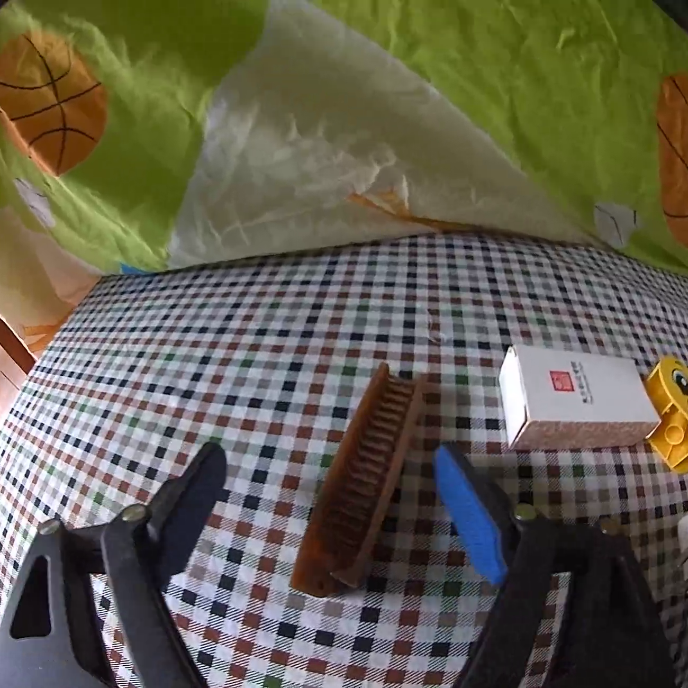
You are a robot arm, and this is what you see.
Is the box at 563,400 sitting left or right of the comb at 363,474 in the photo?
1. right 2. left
1.
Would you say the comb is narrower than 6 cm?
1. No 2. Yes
2.
